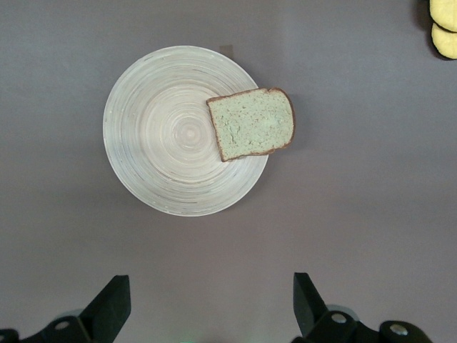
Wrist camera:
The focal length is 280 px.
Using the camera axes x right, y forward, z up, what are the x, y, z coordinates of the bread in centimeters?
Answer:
(4.0, 47.0, 8.6)
